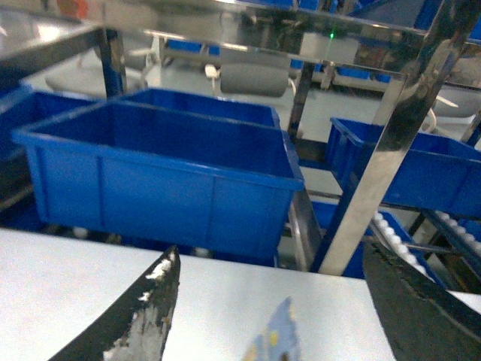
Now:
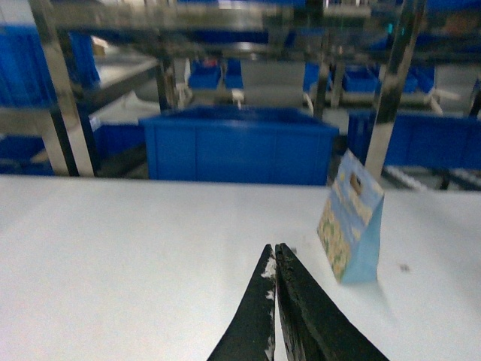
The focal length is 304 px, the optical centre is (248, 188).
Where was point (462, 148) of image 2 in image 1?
[456, 188]
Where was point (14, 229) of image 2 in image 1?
out of view
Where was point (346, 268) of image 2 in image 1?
out of view
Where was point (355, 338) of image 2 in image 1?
on the gripper
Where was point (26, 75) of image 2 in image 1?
out of view
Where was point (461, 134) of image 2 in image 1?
[458, 172]
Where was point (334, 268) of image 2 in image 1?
out of view
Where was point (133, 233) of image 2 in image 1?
out of view
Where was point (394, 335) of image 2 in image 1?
out of view
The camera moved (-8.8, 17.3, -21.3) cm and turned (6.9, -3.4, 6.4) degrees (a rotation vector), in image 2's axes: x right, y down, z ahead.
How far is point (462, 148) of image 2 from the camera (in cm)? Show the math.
Match in image 1: (456, 188)
Lens distortion: small
Without the rotation = (456, 188) rotated by (-6.9, 3.4, -6.4) degrees = (485, 200)
Parallax in y = 200 - 148 = 52 px
Pixels from centre = 200 - 188 = 12 px
Depth = (focal length * move down - pixels from centre * move ahead) / parallax = (304 * 17.3 - 12 * (-21.3)) / 52 = (5259.2 - (-255.6)) / 52 = 5514.8 / 52 = 106.1 cm
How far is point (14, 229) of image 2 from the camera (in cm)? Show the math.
Match in image 1: out of view, so can't triangulate
Depth ≈ 52.8 cm
